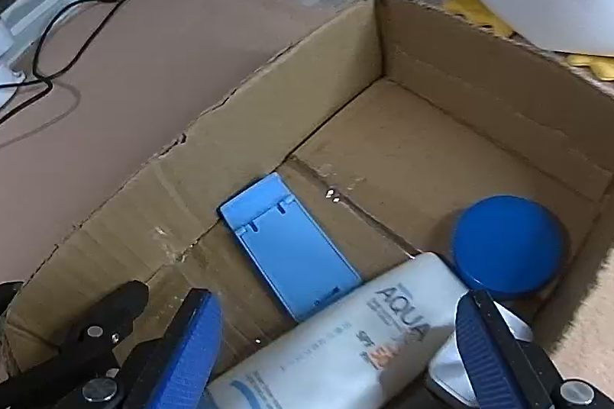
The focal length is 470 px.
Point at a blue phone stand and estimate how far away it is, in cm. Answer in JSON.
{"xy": [289, 249], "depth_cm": 22.5}
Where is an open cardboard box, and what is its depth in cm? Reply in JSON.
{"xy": [152, 181], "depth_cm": 19.9}
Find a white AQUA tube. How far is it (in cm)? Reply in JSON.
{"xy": [335, 371], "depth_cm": 16.5}
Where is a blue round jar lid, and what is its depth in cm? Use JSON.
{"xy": [505, 242], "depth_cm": 19.7}
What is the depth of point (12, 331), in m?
0.162
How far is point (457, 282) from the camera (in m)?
0.197
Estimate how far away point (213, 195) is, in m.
0.232
